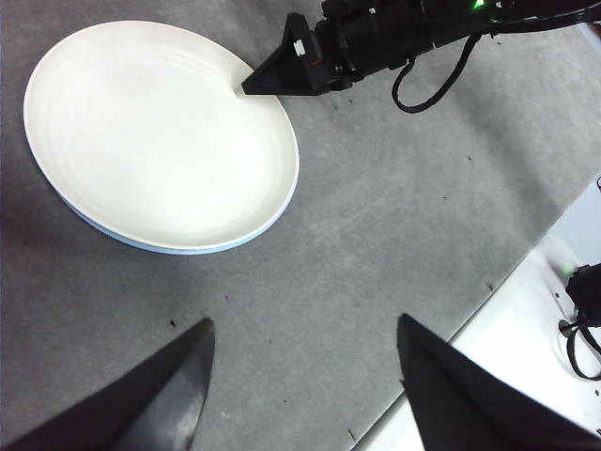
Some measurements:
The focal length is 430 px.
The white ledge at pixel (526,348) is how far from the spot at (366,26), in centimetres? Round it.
35cm

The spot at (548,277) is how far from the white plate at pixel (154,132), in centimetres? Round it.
46cm

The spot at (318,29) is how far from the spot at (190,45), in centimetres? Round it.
12cm

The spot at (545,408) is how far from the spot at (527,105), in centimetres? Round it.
66cm

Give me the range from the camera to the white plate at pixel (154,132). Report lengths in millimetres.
347mm

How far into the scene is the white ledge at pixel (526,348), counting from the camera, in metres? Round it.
0.44m

